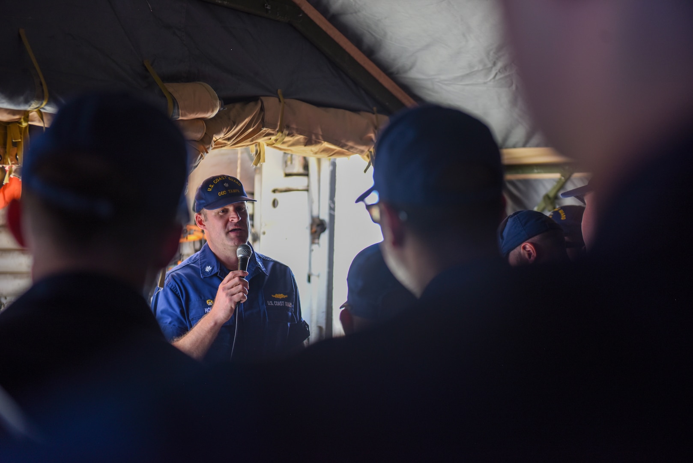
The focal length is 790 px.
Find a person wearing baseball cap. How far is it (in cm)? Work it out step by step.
Pixel: (436, 193)
Endpoints: (419, 296), (440, 106)
Size in pixels = √((440 − 419)² + (296 − 106)²) = 191 px
Physical size ≈ 28.6 cm
Depth = focal length × physical size ÷ size in pixels = 790 × 28.6 ÷ 191 = 118.3 cm
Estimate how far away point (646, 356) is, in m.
1.155
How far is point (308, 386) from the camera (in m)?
1.109
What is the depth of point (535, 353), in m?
1.135
